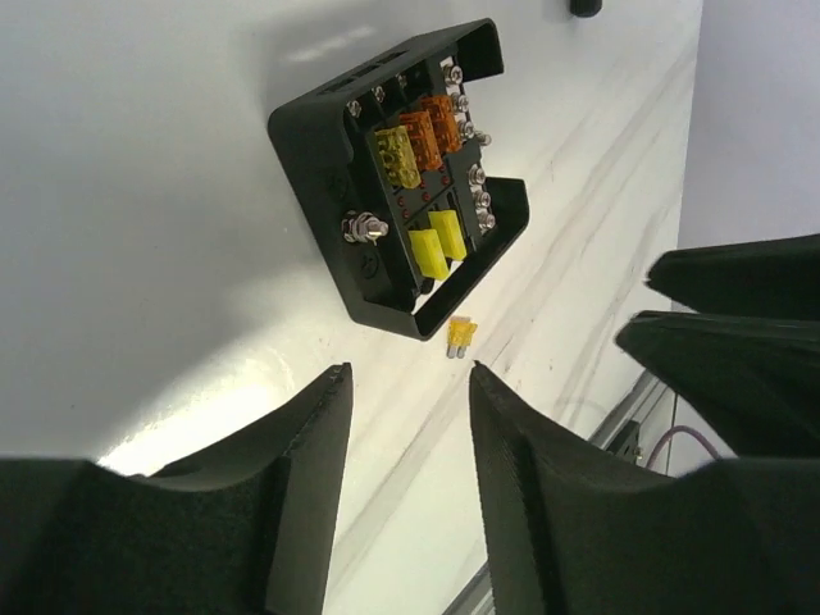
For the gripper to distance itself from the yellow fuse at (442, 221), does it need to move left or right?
left
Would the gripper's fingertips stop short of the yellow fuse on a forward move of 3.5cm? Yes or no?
yes
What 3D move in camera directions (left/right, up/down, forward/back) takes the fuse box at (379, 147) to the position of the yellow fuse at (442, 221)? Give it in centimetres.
2.1cm to the right, 1.9cm down, 2.2cm forward
